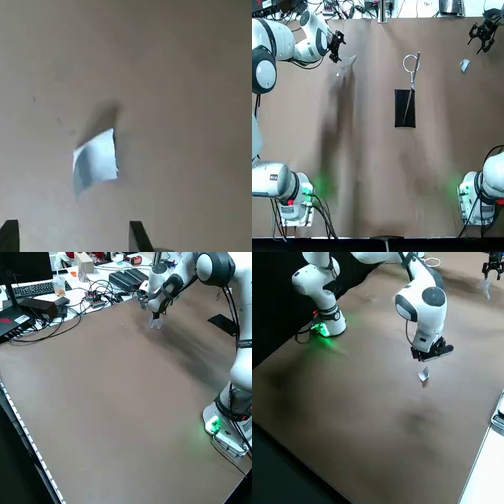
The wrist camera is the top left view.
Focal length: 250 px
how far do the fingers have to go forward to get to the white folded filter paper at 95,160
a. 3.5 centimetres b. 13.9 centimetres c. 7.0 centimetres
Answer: b.
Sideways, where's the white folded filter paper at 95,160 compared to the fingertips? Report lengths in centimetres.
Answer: Right by 1.6 centimetres.
